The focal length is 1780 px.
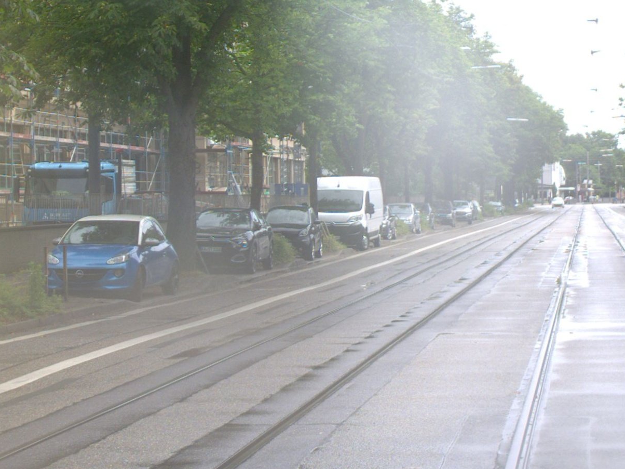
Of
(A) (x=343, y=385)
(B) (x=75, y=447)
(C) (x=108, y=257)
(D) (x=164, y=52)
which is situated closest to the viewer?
(B) (x=75, y=447)

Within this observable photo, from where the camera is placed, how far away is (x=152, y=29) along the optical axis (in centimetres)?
3239

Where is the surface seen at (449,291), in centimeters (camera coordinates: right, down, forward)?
(229, 94, 2995)

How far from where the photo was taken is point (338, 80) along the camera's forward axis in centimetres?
5441

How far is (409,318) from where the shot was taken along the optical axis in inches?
910

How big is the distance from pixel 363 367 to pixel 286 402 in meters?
2.90

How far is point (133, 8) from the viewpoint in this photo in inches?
1243

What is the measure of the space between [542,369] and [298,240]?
30.3 metres

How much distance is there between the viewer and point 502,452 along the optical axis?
10.8m

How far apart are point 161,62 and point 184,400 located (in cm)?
2408

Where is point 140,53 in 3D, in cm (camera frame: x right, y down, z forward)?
(-336, -352, 3474)

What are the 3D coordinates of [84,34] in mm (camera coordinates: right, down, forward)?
(-4122, -3590, 32064)

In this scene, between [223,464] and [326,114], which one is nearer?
[223,464]

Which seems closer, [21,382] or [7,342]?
[21,382]

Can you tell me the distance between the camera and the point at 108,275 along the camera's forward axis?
29.9 metres

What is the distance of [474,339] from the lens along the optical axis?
19.2 metres

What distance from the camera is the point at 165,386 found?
15.0 meters

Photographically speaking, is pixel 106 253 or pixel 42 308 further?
pixel 106 253

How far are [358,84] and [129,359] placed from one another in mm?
38216

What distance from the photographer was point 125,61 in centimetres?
3531

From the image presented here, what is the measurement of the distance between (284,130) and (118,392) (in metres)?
32.5

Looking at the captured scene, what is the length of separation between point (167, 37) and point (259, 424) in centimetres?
2016

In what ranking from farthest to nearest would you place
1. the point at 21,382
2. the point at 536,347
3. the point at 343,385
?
the point at 536,347, the point at 21,382, the point at 343,385
